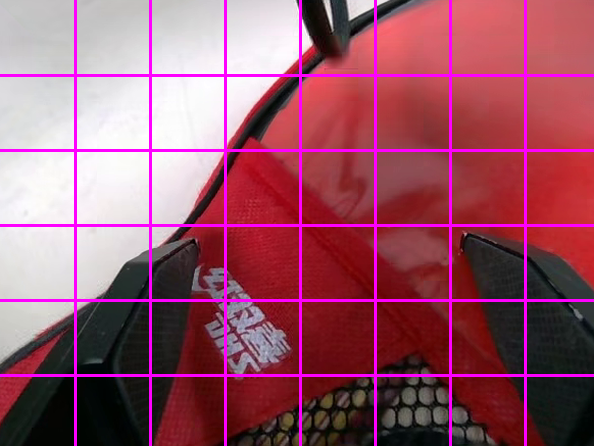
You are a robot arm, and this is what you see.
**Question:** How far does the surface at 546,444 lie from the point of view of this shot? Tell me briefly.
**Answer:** It's about 0.072 m away.

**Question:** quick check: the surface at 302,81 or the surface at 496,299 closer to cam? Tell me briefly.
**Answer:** The nearer one is the surface at 496,299.

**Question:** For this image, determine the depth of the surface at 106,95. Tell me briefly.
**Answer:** I'd estimate 0.197 m.

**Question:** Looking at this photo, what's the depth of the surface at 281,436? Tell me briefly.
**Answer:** Roughly 0.092 m from the viewpoint.

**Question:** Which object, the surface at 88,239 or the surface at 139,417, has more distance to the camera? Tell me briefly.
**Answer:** The surface at 88,239 sits farther back.

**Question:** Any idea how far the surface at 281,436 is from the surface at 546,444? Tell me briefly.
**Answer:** Somewhere around 0.053 m.

